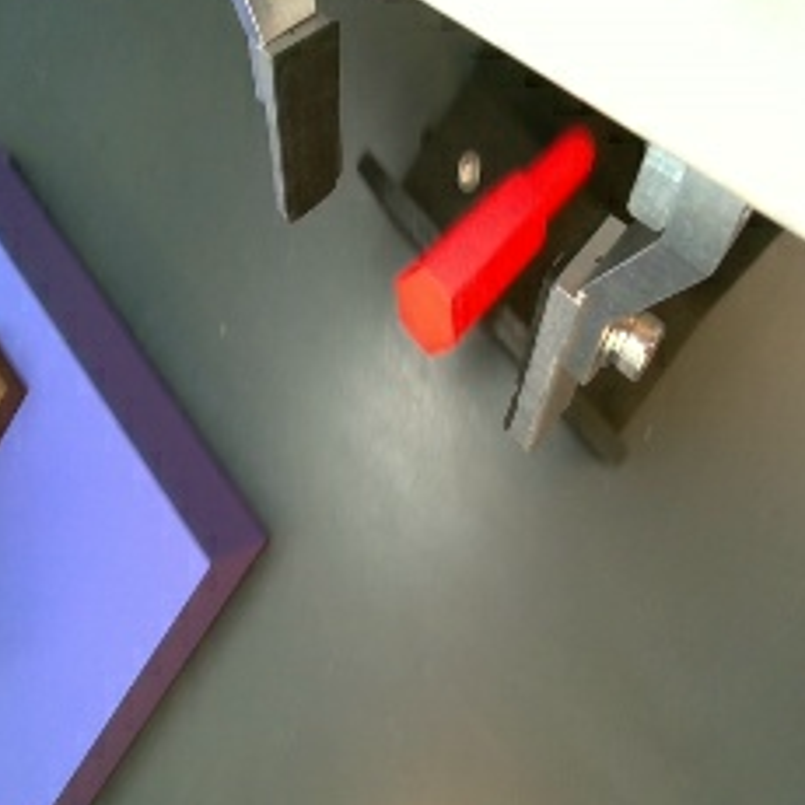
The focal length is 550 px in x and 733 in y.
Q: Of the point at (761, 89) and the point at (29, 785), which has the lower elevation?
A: the point at (29, 785)
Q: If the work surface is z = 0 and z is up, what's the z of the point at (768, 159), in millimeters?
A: around 167 millimetres
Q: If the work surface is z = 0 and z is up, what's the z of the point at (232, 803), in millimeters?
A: around 0 millimetres
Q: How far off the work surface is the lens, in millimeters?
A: around 238 millimetres
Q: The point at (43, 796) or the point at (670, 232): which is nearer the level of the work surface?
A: the point at (43, 796)
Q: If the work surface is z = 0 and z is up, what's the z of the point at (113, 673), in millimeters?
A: around 53 millimetres
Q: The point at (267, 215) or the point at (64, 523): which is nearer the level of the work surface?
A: the point at (267, 215)
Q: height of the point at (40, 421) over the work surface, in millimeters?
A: around 53 millimetres
